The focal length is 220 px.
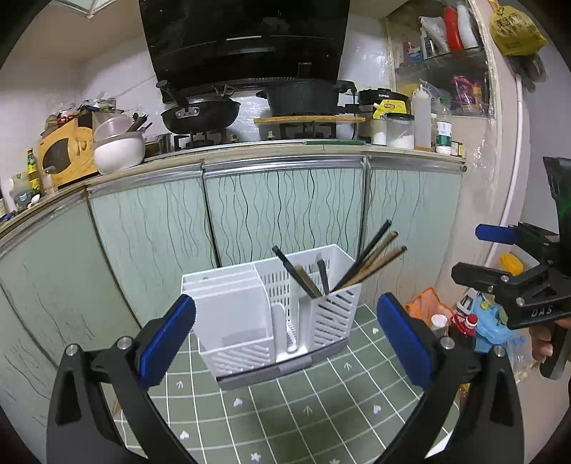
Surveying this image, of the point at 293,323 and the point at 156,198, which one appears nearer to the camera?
the point at 293,323

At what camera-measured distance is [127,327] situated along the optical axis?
2.220 feet

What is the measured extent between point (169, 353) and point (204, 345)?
227 millimetres

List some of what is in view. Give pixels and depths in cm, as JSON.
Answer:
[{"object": "wok", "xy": [200, 112], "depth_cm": 62.2}, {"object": "white slotted utensil holder", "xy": [271, 310], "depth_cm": 25.9}, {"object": "green patterned mat", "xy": [292, 403], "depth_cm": 26.7}, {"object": "pot", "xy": [303, 96], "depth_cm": 66.4}]

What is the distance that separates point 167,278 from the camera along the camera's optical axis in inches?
26.20

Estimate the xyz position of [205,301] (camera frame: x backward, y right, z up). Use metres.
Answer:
(-0.242, -0.096, -0.078)

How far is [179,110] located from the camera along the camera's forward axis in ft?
1.94

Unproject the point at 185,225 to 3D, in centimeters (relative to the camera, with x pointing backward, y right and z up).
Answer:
(-59.5, -29.3, 3.3)

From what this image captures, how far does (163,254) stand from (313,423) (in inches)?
24.48

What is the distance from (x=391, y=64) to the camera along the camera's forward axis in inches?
33.30

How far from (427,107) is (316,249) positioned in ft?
2.25

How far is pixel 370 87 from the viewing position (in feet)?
3.07

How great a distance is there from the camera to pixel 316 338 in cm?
30.9

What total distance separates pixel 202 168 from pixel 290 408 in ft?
1.86

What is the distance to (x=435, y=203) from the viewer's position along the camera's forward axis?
0.63m

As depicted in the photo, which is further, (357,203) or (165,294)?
(165,294)

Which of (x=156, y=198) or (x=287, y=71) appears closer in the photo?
(x=156, y=198)

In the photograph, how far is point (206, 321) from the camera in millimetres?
254
